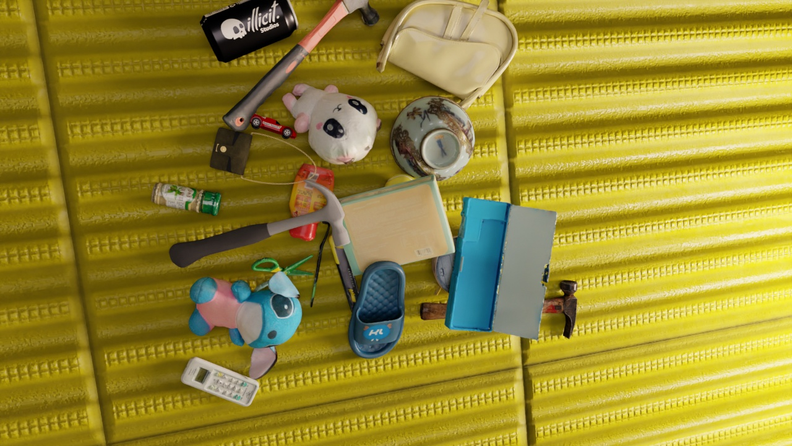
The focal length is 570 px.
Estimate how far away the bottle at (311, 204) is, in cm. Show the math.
Opposite edges: (318, 166), (299, 238)
True span across the view ≈ 13.4 cm
Apparent span = sqrt((318 - 299)^2 + (238 - 166)^2) = 74 px
Distance = focal length * true span / apparent span = 570 * 13.4 / 74 = 103.2 cm
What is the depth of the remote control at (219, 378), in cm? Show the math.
Opposite edges: (185, 368), (255, 396)
True span across the view ≈ 13.7 cm
Apparent span = sqrt((255 - 185)^2 + (396 - 368)^2) = 75 px
Distance = focal length * true span / apparent span = 570 * 13.7 / 75 = 104.1 cm
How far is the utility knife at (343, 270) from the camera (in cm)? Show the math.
Opposite edges: (332, 230), (355, 303)
True span across the view ≈ 14.4 cm
Apparent span = sqrt((355 - 332)^2 + (303 - 230)^2) = 77 px
Distance = focal length * true span / apparent span = 570 * 14.4 / 77 = 106.6 cm
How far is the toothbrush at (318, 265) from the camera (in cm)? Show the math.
Opposite edges: (329, 224), (310, 306)
True span across the view ≈ 15.6 cm
Apparent span = sqrt((329 - 310)^2 + (306 - 224)^2) = 84 px
Distance = focal length * true span / apparent span = 570 * 15.6 / 84 = 105.9 cm
